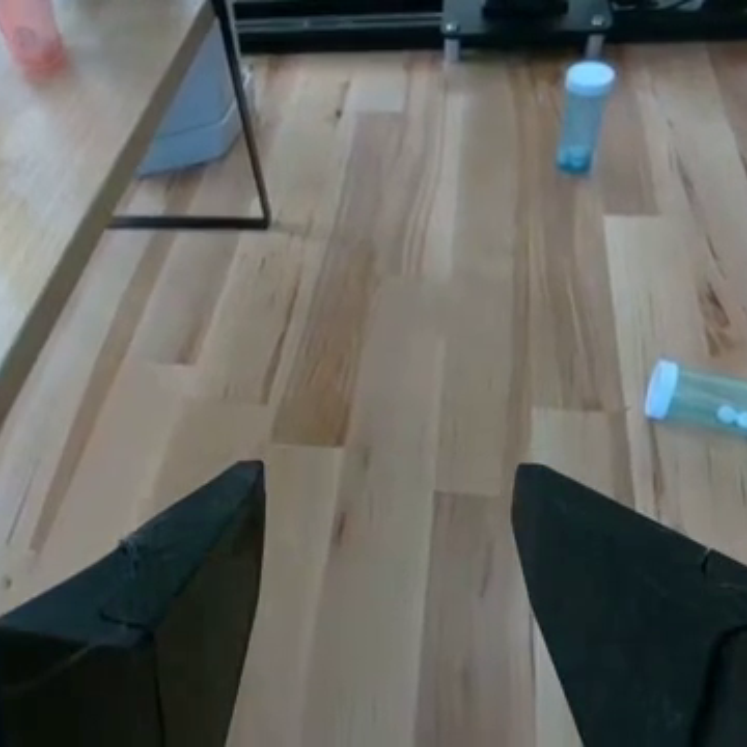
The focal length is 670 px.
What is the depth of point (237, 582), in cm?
8.4
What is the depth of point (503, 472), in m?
0.310
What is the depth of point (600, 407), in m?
0.324
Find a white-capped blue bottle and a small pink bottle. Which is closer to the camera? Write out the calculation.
White-capped blue bottle: at (592, 75), depth ≈ 39.0 cm
Small pink bottle: at (42, 63), depth ≈ 28.4 cm
Comparison: 28.4 < 39.0
Closer to the camera: small pink bottle
